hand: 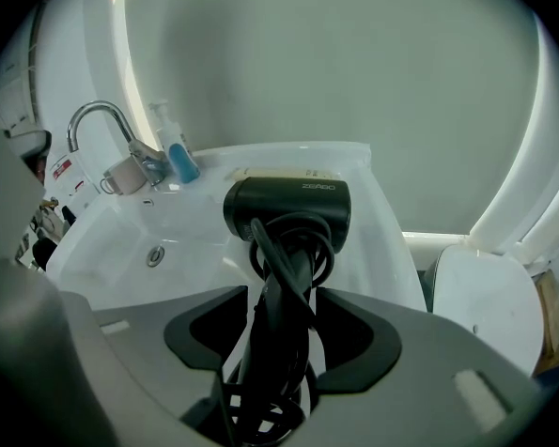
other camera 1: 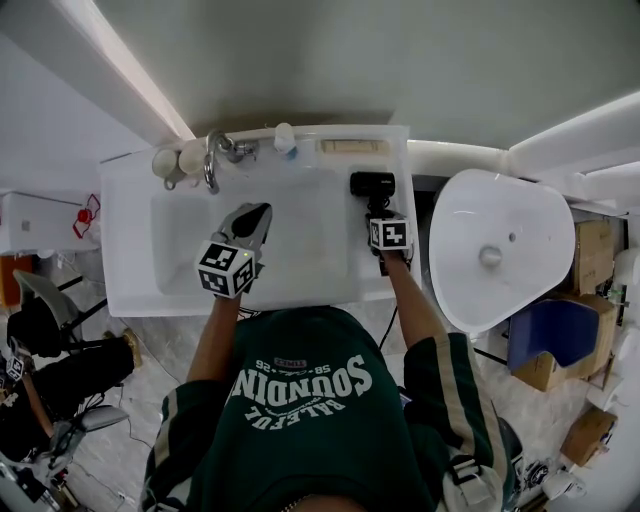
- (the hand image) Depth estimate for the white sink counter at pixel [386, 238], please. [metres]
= 0.151
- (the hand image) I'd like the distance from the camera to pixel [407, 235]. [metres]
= 0.460
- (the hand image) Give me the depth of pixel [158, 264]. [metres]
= 0.302
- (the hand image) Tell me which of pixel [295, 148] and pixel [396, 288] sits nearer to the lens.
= pixel [396, 288]
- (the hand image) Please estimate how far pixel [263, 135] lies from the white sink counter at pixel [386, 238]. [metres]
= 0.388
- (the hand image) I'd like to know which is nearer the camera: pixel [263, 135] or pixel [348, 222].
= pixel [348, 222]
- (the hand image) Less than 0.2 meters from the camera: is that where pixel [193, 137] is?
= No
